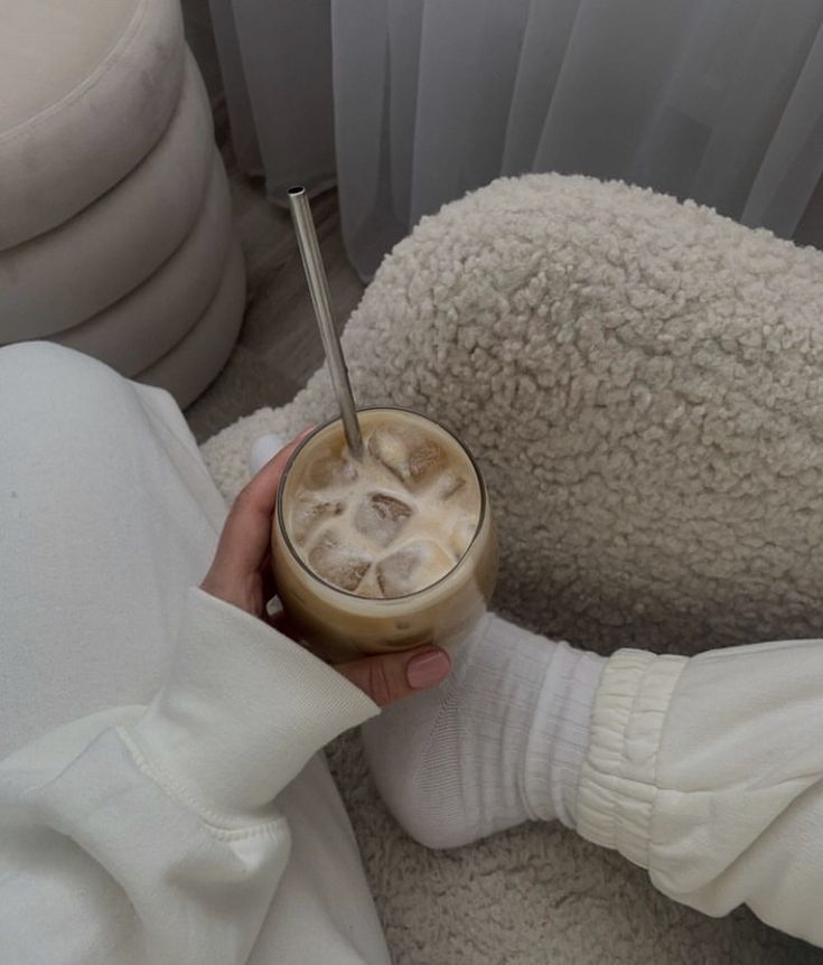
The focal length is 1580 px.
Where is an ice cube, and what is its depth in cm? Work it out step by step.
Location: (412, 568)
Edges: (377, 583), (447, 553)
Apparent size = √((447 - 377)² + (583 - 553)²) = 76 px
Actual size ≈ 3.0 cm
Distance from the camera = focal length × actual size / apparent size = 1580 × 3.0 / 76 = 62.4 cm
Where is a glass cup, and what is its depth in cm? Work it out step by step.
Location: (371, 614)
Edges: (304, 439), (438, 645)
Apparent size = √((438 - 304)² + (645 - 439)²) = 246 px
Actual size ≈ 9.7 cm
Distance from the camera = focal length × actual size / apparent size = 1580 × 9.7 / 246 = 62.3 cm
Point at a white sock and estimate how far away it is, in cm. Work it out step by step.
Location: (488, 739)
Edges: (394, 815), (594, 654)
Apparent size = √((594 - 394)² + (815 - 654)²) = 257 px
Actual size ≈ 12.3 cm
Distance from the camera = focal length × actual size / apparent size = 1580 × 12.3 / 257 = 75.6 cm
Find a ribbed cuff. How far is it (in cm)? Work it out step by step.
Location: (241, 710)
Edges: (142, 752), (333, 670)
Apparent size = √((333 - 142)² + (752 - 670)²) = 208 px
Actual size ≈ 8.3 cm
Distance from the camera = focal length × actual size / apparent size = 1580 × 8.3 / 208 = 63.0 cm
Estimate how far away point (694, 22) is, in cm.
83.7
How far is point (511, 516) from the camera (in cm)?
78.8
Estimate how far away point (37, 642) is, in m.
0.676
